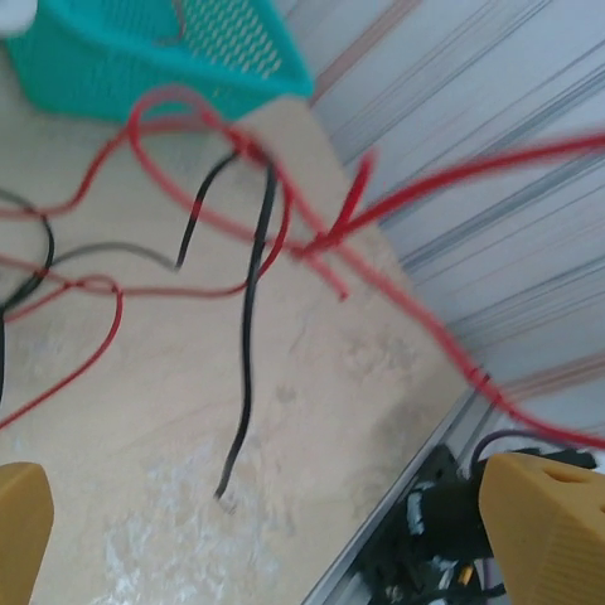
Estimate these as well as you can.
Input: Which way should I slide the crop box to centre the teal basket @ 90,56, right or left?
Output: left
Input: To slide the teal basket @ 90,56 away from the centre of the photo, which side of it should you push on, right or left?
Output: right
